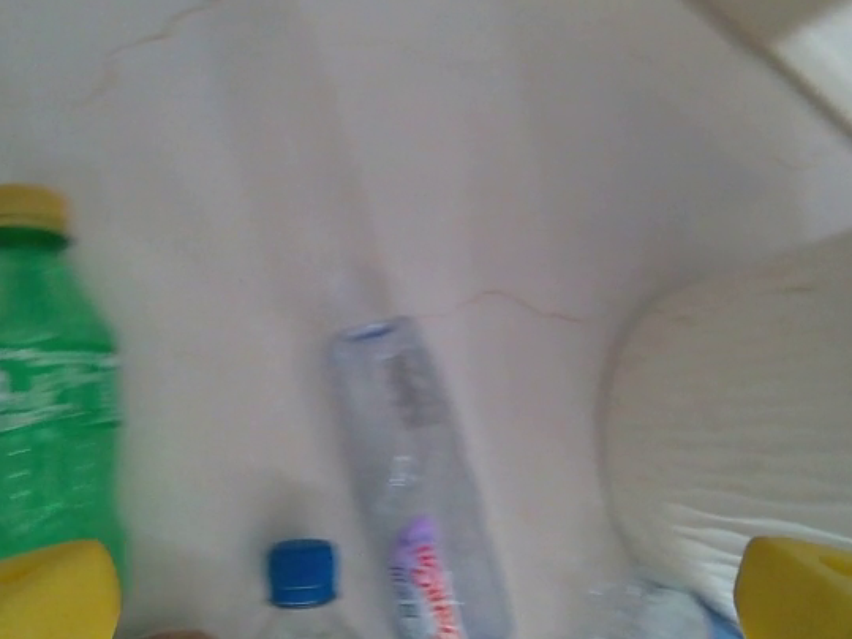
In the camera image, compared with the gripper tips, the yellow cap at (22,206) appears higher.
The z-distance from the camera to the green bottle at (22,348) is 8.1 inches.
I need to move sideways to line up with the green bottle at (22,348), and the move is 5.2 inches to the left.
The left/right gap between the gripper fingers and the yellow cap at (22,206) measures 5.8 inches to the left.
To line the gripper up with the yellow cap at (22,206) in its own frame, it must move 0.7 inches up.
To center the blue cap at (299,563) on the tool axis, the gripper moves 2.0 inches to the left and 4.8 inches down.
